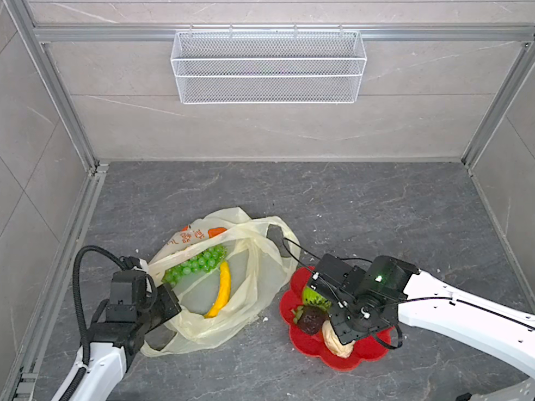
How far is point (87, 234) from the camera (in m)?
1.063
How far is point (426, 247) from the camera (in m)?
1.033
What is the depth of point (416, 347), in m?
0.874
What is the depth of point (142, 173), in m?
1.207
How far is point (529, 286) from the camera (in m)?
1.019
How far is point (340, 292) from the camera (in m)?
0.595
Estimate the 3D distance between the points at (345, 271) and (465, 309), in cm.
17.6
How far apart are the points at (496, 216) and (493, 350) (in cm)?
80.9
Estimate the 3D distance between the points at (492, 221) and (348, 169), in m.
0.439
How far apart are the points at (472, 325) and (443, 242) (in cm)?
61.9
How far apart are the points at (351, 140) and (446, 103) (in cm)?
27.6
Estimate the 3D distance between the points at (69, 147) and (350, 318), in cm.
94.2
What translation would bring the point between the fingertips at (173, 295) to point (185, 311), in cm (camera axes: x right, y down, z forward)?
2.9, 3.2, -1.1
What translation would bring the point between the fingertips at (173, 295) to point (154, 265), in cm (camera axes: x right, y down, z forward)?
-4.4, -6.5, 0.7
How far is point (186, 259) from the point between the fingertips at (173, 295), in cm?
8.5
